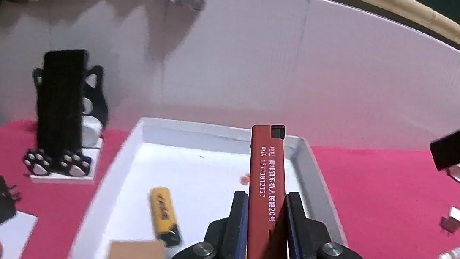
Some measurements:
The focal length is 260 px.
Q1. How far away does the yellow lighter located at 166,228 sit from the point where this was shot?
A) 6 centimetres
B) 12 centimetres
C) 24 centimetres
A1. C

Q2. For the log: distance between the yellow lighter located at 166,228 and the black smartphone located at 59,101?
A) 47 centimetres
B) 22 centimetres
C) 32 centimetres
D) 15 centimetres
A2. B

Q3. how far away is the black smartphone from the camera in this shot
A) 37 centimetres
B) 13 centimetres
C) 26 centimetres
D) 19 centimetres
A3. C

